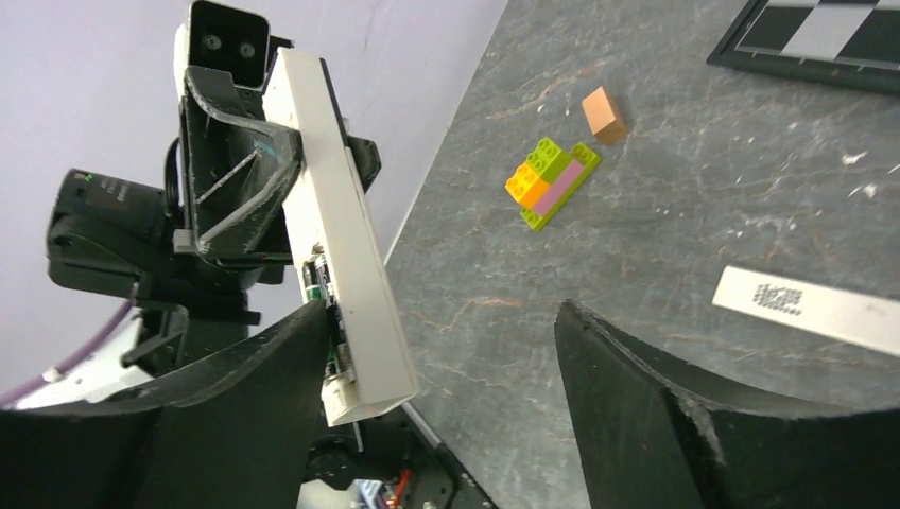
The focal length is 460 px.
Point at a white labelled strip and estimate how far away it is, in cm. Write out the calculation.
Pixel: (851, 317)
Endpoints: (805, 330), (817, 285)
Apparent size = √((817 - 805)² + (330 - 285)²) = 47 px
Actual size ≈ 2.8 cm
Distance from the camera = focal length · actual size / apparent size = 460 · 2.8 / 47 = 27.4 cm
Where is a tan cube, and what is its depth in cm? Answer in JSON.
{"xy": [601, 110], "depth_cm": 43.1}
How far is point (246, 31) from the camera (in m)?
0.263
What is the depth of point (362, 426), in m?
0.483
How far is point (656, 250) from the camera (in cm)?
36.8
